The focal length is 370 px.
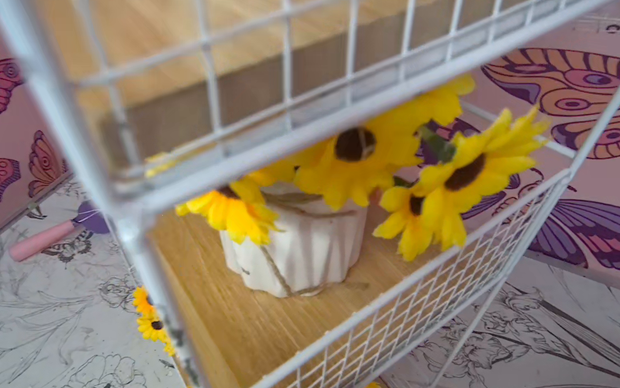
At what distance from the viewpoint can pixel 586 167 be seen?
519 millimetres

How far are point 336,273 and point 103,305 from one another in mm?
423

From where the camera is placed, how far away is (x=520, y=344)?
47.7cm

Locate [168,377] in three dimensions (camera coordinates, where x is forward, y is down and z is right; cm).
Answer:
(42.0, 20.9, -17.4)

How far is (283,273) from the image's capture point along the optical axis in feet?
0.684

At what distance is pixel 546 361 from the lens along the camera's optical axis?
46.3 centimetres

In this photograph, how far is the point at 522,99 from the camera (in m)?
0.507

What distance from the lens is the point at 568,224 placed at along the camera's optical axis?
1.853 feet

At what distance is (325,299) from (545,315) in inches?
16.27

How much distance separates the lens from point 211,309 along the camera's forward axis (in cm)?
22.1

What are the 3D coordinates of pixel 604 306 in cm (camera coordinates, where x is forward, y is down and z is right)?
(52.1, 13.7, 36.8)

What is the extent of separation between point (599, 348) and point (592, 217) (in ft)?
0.519

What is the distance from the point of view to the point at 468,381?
43.9cm

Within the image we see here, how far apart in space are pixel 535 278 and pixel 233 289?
47.7 cm

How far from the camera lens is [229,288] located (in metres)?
0.229

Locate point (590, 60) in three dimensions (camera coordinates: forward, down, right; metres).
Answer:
(0.464, -0.127, 0.293)

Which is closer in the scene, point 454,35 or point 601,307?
point 454,35

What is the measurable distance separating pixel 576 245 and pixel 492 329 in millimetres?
188

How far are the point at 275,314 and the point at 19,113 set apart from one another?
0.707 metres
